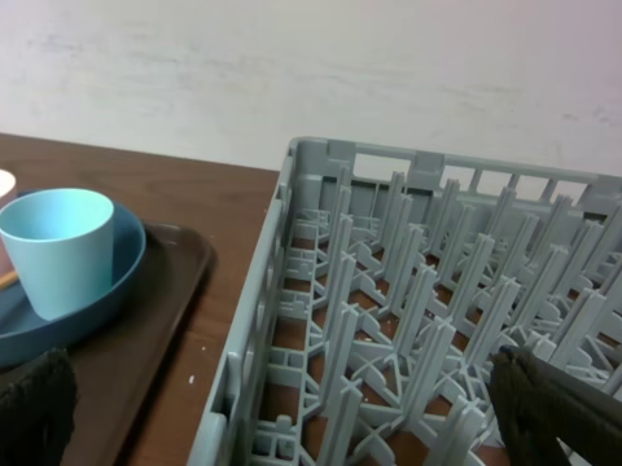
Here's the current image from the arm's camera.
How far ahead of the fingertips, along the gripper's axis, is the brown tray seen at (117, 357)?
16.5 centimeters.
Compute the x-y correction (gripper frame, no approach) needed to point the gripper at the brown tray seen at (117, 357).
11.4 centimeters left / 13.8 centimeters down.
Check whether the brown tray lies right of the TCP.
No.
